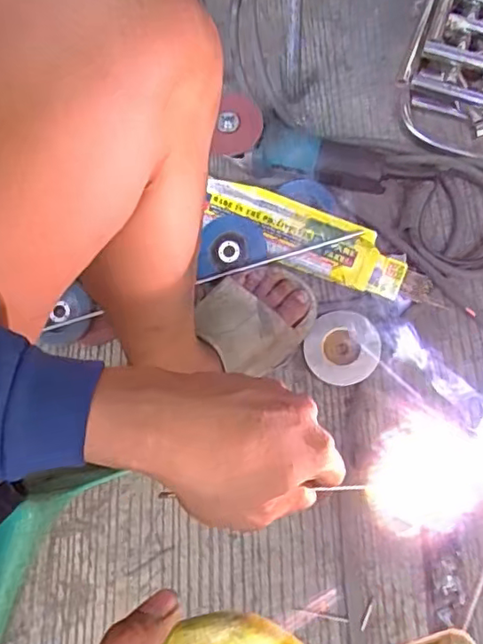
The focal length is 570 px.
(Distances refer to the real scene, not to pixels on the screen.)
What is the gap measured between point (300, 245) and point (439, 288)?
0.644 ft

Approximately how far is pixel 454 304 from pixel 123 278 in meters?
0.498

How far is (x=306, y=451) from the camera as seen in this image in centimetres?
30.2

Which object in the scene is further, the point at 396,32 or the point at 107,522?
the point at 396,32

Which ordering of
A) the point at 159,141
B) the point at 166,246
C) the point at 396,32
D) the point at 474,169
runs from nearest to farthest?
the point at 159,141, the point at 166,246, the point at 474,169, the point at 396,32

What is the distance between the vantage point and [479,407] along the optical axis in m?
0.402

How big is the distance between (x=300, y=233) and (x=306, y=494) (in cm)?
47.1

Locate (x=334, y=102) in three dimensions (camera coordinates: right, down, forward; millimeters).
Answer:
(145, -344, 863)

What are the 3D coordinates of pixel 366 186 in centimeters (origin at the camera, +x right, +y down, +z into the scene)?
(17.7, -19.3, 78.8)

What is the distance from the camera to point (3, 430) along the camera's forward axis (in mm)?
261

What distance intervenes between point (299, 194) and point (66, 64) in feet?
1.891

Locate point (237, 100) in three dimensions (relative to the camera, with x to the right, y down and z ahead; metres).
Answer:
(-0.005, -0.304, 0.764)

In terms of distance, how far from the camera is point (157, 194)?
1.192ft

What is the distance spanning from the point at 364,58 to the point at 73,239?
0.724 metres

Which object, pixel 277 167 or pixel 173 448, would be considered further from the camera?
pixel 277 167

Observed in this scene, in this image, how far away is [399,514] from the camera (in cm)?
69.4

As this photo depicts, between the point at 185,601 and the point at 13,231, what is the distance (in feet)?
1.768

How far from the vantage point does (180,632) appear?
260 millimetres

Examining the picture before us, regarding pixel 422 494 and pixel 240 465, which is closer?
pixel 240 465

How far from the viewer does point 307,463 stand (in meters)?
0.301

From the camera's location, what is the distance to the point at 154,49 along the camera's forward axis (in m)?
0.271

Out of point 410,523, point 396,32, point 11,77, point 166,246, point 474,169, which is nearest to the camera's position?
point 11,77

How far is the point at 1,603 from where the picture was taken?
439mm
